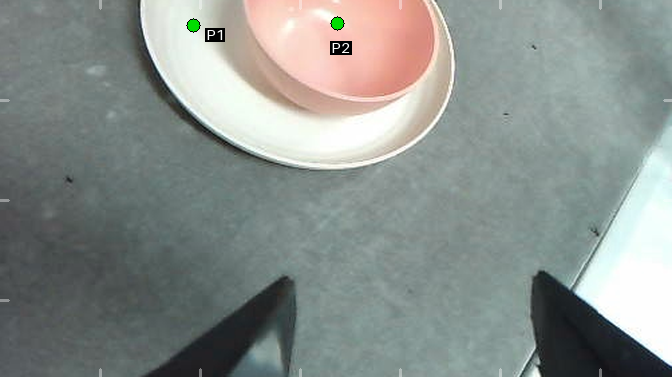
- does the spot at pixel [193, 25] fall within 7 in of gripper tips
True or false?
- False.
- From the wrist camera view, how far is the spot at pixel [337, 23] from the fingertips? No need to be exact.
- Around 13 in.
